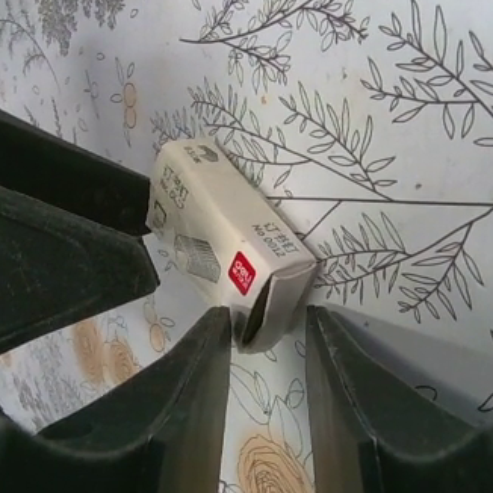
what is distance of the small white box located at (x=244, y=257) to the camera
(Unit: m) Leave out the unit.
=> 0.146
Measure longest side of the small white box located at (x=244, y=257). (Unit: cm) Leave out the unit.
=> 6.1
